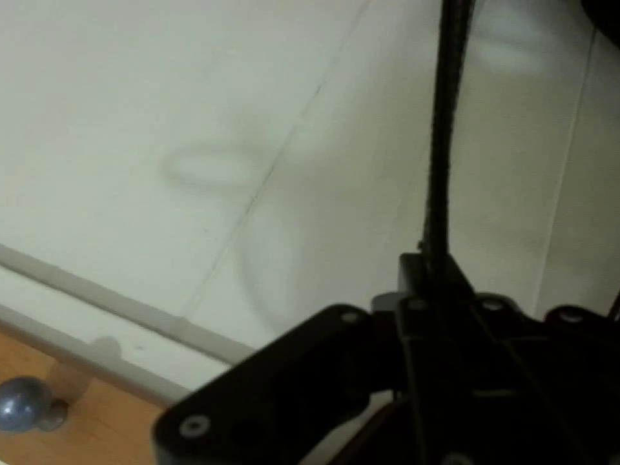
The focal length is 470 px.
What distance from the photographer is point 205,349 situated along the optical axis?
235mm

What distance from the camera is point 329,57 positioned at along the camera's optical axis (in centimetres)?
33.6

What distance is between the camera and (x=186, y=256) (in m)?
0.265

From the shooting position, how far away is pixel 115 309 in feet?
0.826

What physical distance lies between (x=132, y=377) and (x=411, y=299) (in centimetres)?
14.4

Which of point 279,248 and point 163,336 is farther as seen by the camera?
point 279,248

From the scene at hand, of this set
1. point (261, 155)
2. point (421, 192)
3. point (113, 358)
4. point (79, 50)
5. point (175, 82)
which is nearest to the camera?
point (113, 358)

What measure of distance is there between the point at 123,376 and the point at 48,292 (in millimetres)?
67

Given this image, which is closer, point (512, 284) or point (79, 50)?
point (512, 284)

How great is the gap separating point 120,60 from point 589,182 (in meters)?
0.327

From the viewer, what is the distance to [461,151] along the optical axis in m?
0.291

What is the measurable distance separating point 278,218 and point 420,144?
10.1 cm

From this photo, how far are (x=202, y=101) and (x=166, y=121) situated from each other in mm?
27

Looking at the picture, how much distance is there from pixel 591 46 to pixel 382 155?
0.591ft

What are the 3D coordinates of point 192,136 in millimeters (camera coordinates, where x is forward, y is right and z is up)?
(309, -75, 62)

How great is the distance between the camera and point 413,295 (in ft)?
0.431

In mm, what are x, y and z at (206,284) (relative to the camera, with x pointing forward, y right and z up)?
(254, -54, -28)

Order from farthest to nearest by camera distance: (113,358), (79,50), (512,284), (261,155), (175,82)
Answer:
1. (79,50)
2. (175,82)
3. (261,155)
4. (512,284)
5. (113,358)

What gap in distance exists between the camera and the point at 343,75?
0.326 meters

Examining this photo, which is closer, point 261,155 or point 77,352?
point 77,352

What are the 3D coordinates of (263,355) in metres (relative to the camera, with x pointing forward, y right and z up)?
(0.105, -0.010, -0.027)

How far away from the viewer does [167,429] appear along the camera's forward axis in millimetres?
84

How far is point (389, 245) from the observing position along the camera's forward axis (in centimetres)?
25.7
